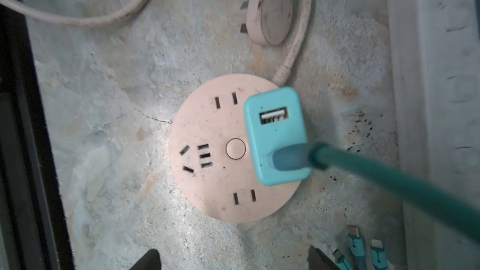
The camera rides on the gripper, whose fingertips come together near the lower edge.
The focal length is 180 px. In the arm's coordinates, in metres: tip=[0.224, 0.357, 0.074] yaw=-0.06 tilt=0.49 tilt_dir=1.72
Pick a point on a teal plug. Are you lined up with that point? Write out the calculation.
Teal plug: pixel (274, 116)
Spot straight below the gripper: (238, 218)
Gap right in the image ≈ 0.022 m
Gap up in the image ≈ 0.067 m
Image right, in the arm's axes = (cos(yaw), sin(yaw)) = (cos(-0.06), sin(-0.06)) = (0.998, -0.060)
Image up, in the arm's axes = (-sin(yaw), cos(yaw)) = (0.060, 0.998)
Move = gap right × image right + gap up × image up = 0.022 × (0.998, -0.060) + 0.067 × (0.060, 0.998) = (0.026, 0.066) m
New position = tip + move = (0.224, 0.357) + (0.026, 0.066) = (0.250, 0.423) m
Length of the move = √(0.026² + 0.066²) = 0.071 m
Lined up (within 0.02 m)? 0.071 ≥ 0.02, so no
